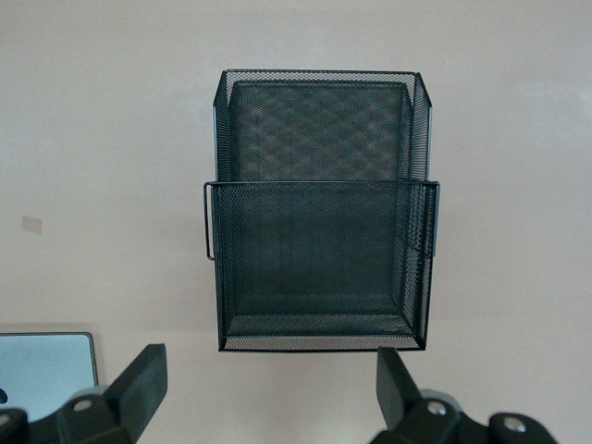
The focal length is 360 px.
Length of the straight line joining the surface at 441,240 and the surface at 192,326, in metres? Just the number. 0.418
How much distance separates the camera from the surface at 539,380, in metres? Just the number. 0.603
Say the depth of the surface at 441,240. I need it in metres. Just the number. 0.557
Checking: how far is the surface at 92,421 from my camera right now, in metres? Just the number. 0.098
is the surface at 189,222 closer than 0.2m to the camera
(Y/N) N.
